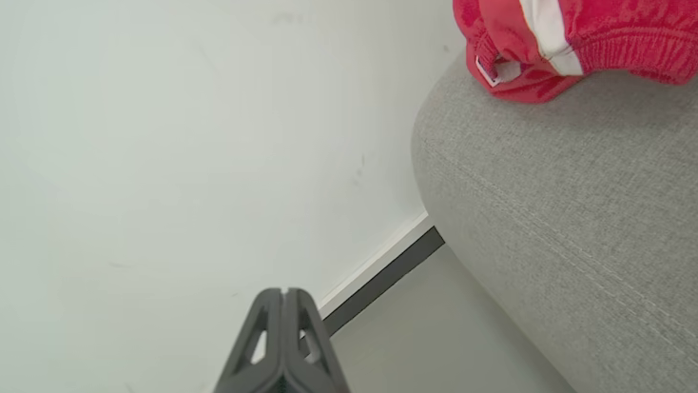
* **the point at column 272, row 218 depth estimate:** 715 mm
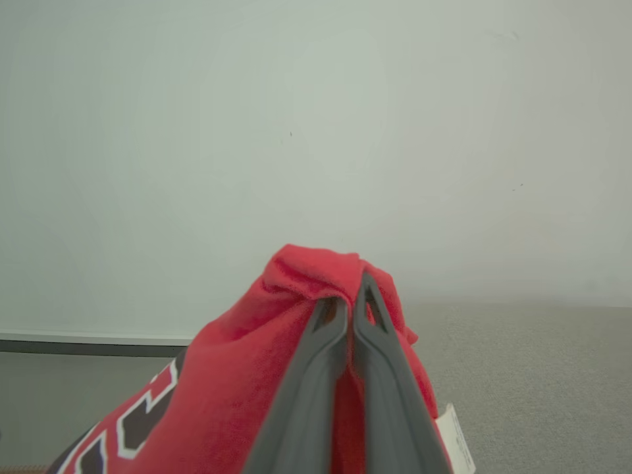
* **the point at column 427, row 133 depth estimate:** 668 mm
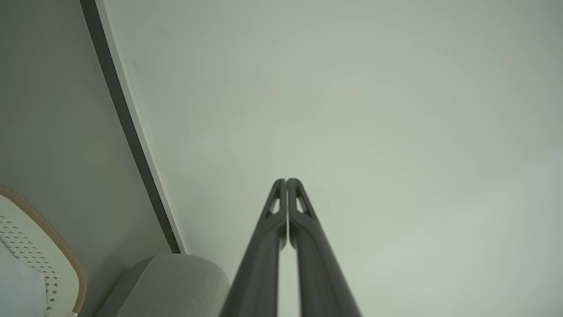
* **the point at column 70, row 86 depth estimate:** 490 mm
